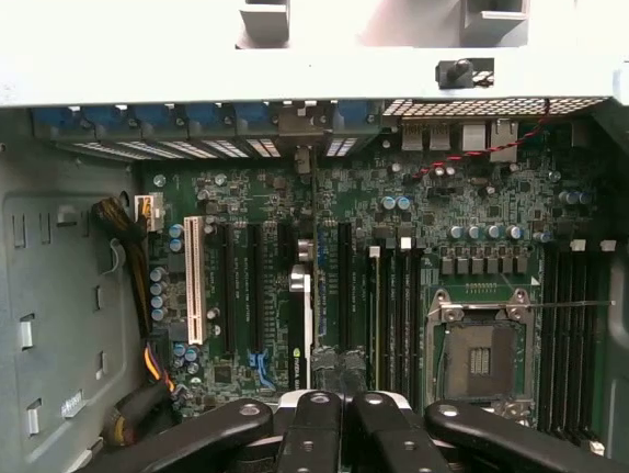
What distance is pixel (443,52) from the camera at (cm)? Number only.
14.3
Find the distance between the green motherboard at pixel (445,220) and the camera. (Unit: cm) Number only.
29.8
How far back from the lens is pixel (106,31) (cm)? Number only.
30.3
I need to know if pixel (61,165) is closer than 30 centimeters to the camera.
yes
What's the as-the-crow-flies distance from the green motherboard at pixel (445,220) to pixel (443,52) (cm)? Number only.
16.9
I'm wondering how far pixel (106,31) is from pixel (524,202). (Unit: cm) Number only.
31.8
